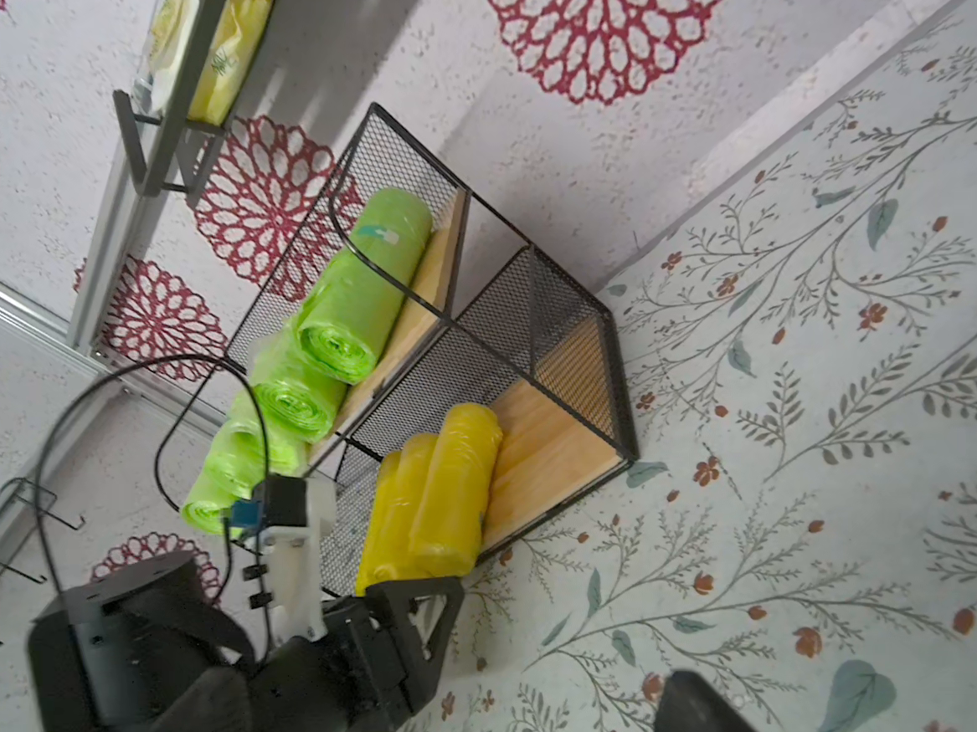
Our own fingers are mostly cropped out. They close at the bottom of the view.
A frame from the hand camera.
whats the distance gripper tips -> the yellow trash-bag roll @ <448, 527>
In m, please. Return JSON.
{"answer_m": 0.337}
